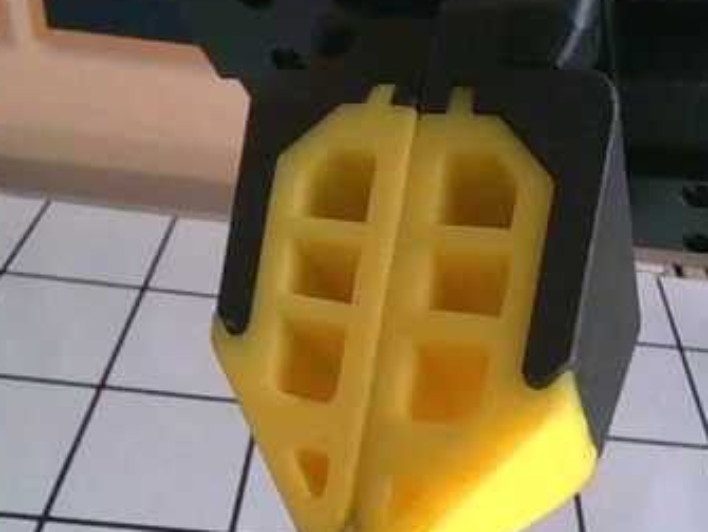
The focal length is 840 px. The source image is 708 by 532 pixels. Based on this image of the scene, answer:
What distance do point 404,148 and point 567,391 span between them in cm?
3.8

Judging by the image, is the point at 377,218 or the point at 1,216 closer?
the point at 377,218

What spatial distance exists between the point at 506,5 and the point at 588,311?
4.2cm

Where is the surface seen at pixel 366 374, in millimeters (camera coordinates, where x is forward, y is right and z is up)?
(107, 2, -14)

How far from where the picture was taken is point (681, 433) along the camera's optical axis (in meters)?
0.542

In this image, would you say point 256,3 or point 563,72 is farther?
point 256,3

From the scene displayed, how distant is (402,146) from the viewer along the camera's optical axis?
0.111 meters

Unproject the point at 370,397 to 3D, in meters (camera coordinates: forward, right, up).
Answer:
(0.107, 0.002, -0.017)

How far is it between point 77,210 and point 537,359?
64.3 centimetres

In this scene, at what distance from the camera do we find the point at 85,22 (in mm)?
696

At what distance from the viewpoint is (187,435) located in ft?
1.684

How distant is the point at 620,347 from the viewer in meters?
0.123

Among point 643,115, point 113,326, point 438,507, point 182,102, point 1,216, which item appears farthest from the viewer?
point 182,102

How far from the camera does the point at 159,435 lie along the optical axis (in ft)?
1.679

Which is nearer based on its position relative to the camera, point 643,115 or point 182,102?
point 643,115

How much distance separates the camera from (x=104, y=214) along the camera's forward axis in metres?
0.691

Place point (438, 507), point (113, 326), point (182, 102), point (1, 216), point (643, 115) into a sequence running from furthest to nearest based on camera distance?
point (182, 102) → point (1, 216) → point (113, 326) → point (643, 115) → point (438, 507)

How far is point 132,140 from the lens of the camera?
2.476ft

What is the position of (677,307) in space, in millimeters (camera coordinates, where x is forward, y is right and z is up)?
(655, 263, -33)

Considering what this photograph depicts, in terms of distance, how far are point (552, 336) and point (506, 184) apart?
2.2 cm

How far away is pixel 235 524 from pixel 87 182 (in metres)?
0.421

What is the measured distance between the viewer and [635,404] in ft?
1.842
